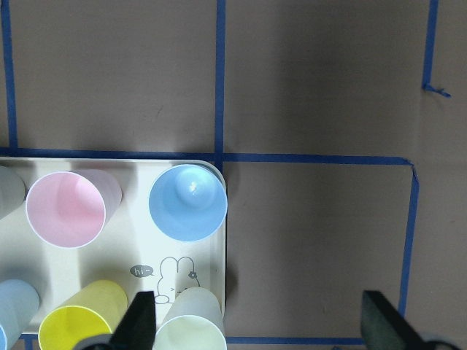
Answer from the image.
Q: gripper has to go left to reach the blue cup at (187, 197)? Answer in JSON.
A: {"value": true}
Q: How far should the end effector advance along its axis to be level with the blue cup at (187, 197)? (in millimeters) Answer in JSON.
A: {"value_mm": 245}
